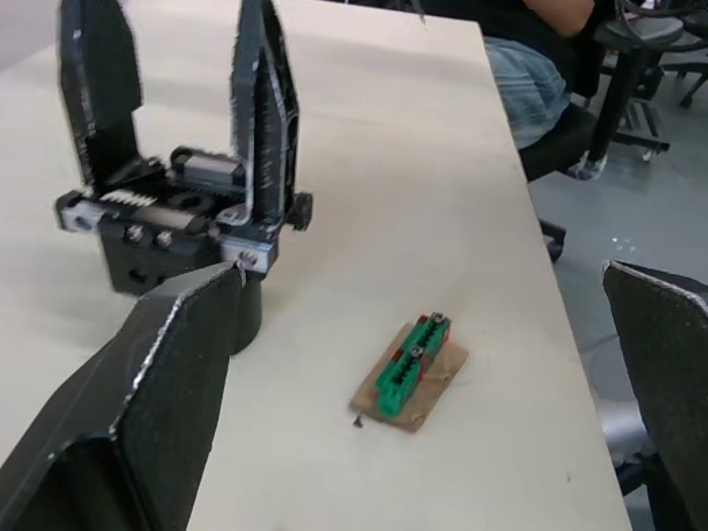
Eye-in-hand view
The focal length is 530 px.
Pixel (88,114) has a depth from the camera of 16.8 cm.
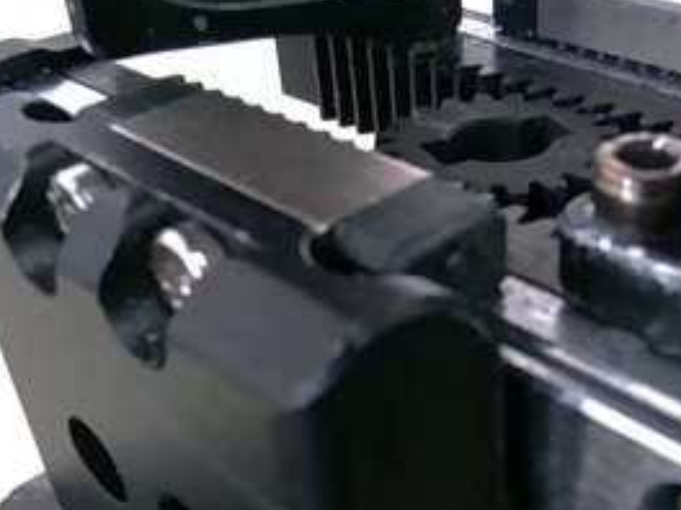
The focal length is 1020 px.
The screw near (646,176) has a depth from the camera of 5.4 cm.
